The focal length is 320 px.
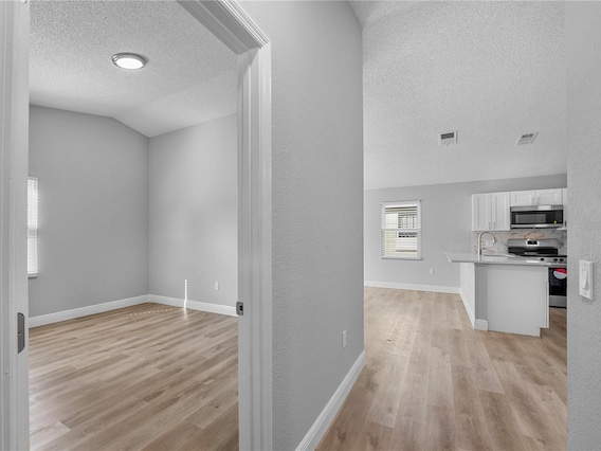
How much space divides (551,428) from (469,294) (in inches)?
116

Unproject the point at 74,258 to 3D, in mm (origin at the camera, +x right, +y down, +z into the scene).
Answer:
(-3196, 471, 4314)

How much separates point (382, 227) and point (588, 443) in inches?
267

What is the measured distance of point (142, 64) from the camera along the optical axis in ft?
10.4

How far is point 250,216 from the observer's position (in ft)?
4.35

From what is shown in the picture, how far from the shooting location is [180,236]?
4.97m

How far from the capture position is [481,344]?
3.50 m

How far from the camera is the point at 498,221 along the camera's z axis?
6235 mm

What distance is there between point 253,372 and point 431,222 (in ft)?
21.6

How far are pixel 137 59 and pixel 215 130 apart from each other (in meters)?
1.64

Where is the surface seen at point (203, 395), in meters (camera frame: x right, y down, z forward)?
(-0.73, 1.27, 2.32)

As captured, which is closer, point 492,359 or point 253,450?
point 253,450

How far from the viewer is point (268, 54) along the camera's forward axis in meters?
1.39

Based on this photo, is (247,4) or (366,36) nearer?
(247,4)

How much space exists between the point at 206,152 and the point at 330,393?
3815mm

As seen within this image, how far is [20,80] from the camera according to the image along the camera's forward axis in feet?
1.79

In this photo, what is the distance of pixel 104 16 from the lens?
2.46 metres

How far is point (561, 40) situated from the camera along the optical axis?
8.35ft

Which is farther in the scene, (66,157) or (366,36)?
(66,157)

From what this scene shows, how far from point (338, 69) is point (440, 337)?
3148mm

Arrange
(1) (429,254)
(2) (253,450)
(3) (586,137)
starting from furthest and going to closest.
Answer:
1. (1) (429,254)
2. (2) (253,450)
3. (3) (586,137)

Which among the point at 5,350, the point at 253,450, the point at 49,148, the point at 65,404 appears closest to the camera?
the point at 5,350

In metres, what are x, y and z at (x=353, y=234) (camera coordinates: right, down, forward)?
(0.42, 0.07, 2.53)
